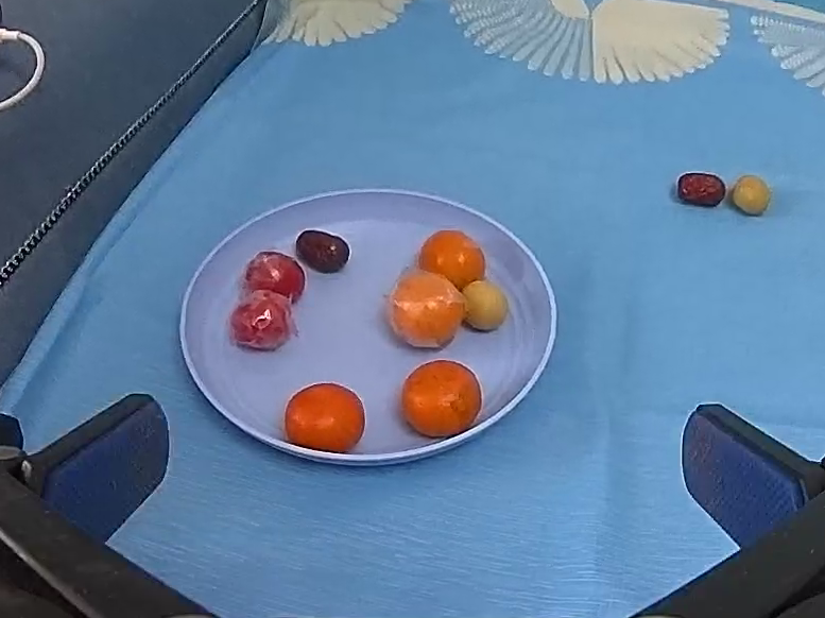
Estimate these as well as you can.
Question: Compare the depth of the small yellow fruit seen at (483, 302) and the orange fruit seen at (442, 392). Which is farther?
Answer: the small yellow fruit

